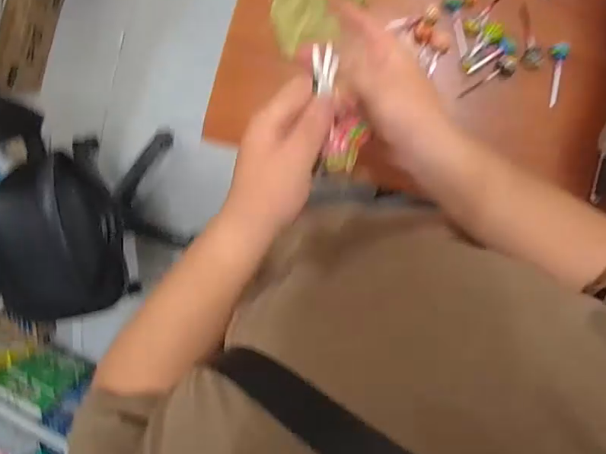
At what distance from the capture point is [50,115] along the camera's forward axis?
4.762 feet

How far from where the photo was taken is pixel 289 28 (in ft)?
1.75

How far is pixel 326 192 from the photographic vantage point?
1.823 ft

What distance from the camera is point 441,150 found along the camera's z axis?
11.97 inches

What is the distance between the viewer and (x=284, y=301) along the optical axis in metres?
0.29

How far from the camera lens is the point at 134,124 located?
1413mm

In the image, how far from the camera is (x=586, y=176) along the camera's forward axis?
534 mm

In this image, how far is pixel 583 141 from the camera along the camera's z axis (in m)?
0.53

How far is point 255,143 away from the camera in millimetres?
298
